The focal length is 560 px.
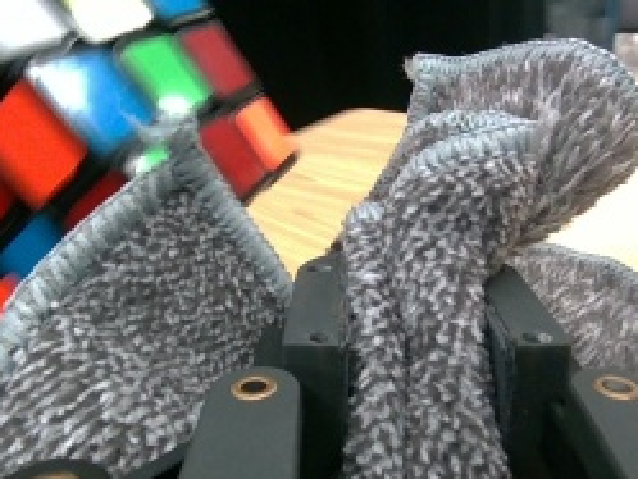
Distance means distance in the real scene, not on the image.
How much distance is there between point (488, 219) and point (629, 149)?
0.028m

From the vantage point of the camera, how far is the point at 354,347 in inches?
3.22

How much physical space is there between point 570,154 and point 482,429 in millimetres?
50

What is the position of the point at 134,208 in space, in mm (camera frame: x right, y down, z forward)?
(-34, -6, 107)

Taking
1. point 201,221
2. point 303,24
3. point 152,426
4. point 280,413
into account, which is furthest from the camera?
point 303,24

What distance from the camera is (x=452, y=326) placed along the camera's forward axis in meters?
0.081

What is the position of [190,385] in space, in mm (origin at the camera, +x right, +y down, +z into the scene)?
(-22, 25, 96)

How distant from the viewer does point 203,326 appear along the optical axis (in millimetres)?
108

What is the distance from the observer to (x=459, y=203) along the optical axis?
88 millimetres

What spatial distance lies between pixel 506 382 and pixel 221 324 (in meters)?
0.058

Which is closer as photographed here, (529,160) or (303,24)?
(529,160)

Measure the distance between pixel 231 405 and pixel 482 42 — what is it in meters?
1.398

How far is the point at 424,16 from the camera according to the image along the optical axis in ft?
4.510

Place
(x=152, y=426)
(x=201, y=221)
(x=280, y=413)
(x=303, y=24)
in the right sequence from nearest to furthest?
(x=280, y=413) → (x=152, y=426) → (x=201, y=221) → (x=303, y=24)

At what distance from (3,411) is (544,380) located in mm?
80

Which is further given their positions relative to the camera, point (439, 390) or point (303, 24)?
point (303, 24)

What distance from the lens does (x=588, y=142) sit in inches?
3.64

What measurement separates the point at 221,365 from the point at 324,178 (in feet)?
1.425

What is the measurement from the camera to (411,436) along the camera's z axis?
7.5 centimetres

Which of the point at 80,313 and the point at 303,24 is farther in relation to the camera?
the point at 303,24

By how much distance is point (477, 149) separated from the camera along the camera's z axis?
3.51 inches

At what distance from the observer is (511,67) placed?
10.8cm

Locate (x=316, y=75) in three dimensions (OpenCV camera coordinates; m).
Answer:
(-0.003, -0.425, 1.473)
